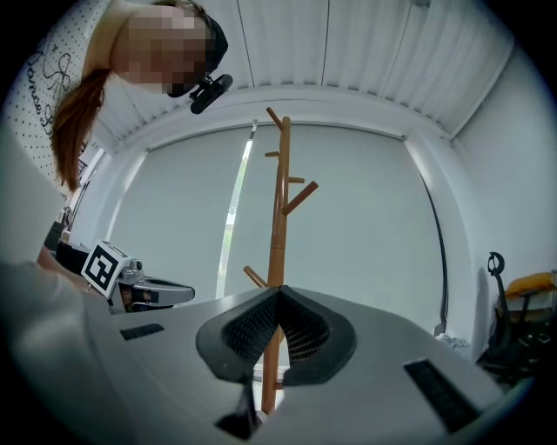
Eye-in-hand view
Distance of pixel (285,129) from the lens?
Around 40.0 cm
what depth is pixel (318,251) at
Around 72.9 cm
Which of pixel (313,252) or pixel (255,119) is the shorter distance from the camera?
Pixel (313,252)
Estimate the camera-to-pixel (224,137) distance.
Around 117.0 cm
